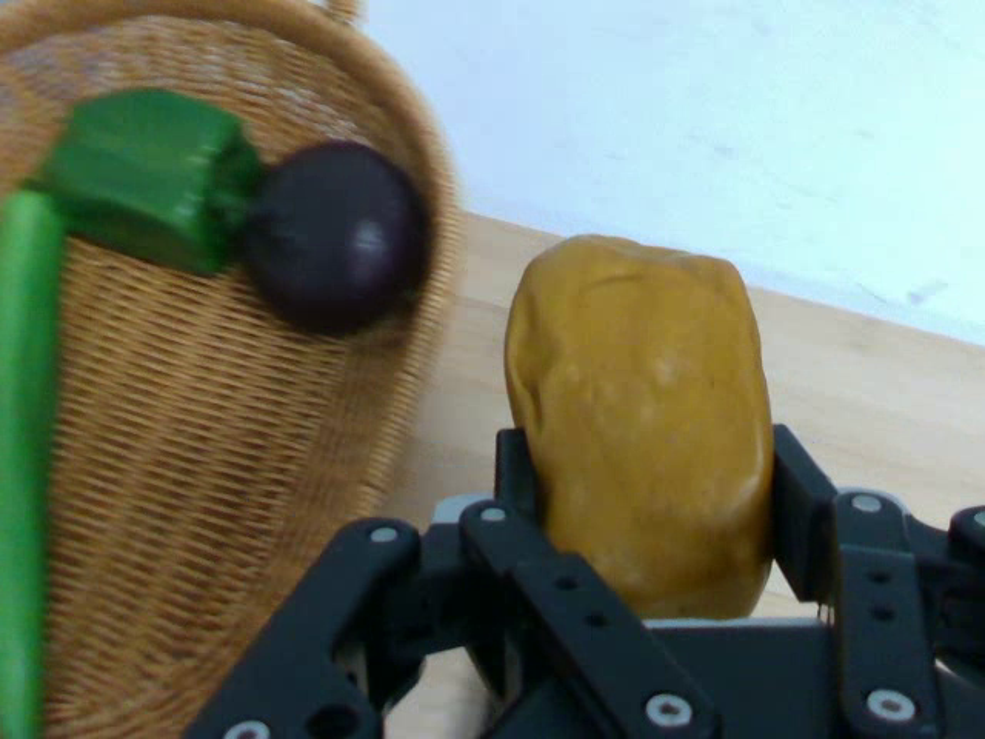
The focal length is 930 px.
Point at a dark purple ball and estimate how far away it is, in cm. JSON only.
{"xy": [337, 234], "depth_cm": 37.0}
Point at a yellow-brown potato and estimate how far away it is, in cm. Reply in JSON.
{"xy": [637, 439], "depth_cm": 16.8}
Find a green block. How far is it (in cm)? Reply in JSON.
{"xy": [146, 177], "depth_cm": 38.6}
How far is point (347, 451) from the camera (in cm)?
40.3
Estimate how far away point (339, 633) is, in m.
0.115
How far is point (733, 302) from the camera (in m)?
0.185
